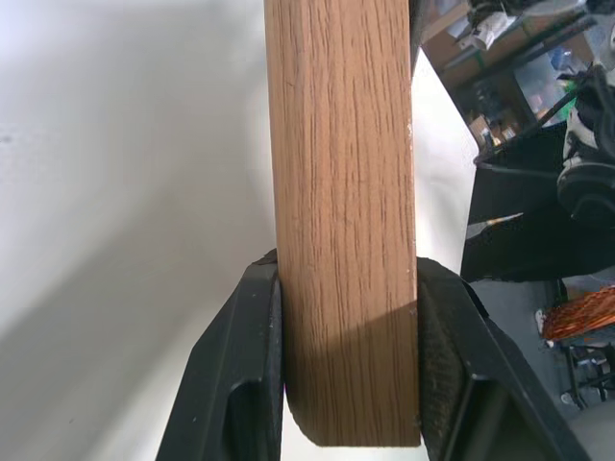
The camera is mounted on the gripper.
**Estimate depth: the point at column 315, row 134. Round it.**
8 centimetres

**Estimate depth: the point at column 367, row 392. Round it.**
7 centimetres

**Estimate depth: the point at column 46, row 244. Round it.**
12 centimetres

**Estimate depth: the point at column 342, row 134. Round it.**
7 centimetres

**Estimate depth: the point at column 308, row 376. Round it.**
7 centimetres

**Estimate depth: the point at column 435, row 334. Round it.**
6 centimetres

